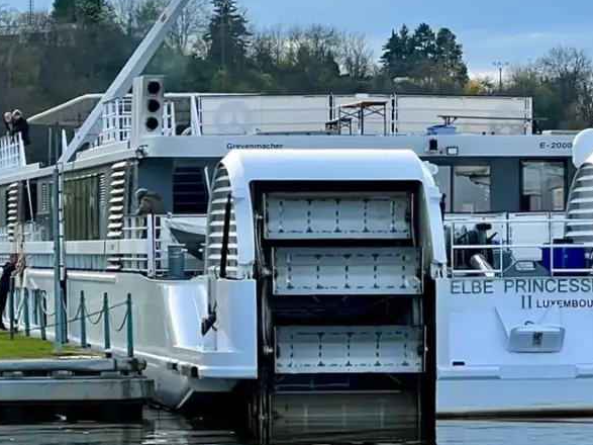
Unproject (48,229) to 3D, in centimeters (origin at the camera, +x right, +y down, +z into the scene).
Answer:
(-548, 15, 4679)

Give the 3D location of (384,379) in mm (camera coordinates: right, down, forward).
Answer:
(1244, 2223, 29814)

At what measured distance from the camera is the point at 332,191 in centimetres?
2976

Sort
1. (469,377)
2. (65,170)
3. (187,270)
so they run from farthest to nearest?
(65,170) > (187,270) > (469,377)

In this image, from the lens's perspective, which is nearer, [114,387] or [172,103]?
[114,387]

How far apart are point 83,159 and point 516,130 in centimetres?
873

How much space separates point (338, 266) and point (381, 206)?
1.16 metres

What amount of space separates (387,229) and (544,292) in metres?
2.56

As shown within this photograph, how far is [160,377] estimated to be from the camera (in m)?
31.6

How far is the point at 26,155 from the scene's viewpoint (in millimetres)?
54095

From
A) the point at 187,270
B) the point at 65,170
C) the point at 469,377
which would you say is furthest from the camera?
the point at 65,170

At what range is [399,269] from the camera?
29.2 m

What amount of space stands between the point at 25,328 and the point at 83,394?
14749mm

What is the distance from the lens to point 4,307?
48032 millimetres

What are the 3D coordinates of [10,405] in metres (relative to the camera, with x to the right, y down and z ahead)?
(-4.05, 2.58, 29.92)

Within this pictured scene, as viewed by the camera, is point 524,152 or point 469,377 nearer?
point 469,377

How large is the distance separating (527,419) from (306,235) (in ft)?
13.1

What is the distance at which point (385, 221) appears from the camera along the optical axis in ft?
97.5

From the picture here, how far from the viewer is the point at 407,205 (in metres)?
29.8

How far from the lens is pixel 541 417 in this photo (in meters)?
28.4

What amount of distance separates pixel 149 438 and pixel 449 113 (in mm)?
12584

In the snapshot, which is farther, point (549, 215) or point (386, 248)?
point (549, 215)

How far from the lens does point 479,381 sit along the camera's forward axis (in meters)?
28.1
